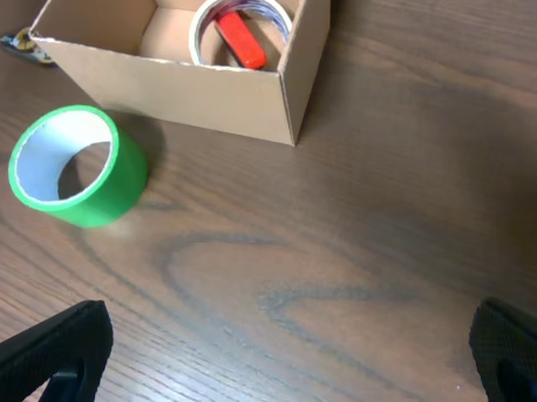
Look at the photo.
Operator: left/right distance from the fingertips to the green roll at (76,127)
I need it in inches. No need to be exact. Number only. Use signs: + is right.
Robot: -7
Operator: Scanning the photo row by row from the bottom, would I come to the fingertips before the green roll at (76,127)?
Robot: yes
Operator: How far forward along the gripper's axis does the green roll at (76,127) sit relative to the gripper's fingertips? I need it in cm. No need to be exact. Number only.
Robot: 24
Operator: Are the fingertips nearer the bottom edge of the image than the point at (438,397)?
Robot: no
